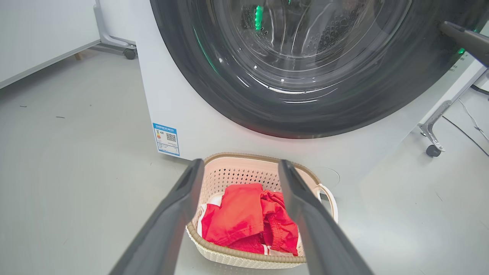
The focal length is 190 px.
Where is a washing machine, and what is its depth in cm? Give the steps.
Position in the image: (303, 81)
Edge pixels: (146, 96), (441, 96)
Span in pixels = 441 - 146 = 295 px
True span: about 57.3 cm
Distance = focal length * true span / span in pixels = 190 * 57.3 / 295 = 36.9 cm
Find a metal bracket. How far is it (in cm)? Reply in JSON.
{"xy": [426, 127], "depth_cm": 89.0}
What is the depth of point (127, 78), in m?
0.74
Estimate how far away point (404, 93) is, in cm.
28.5
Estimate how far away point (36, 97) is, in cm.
55.1
